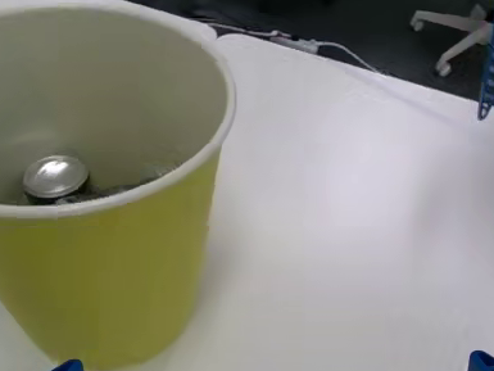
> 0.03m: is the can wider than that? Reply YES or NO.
YES
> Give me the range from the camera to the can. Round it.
roughly 0.41m
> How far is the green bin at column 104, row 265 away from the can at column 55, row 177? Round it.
roughly 0.16m
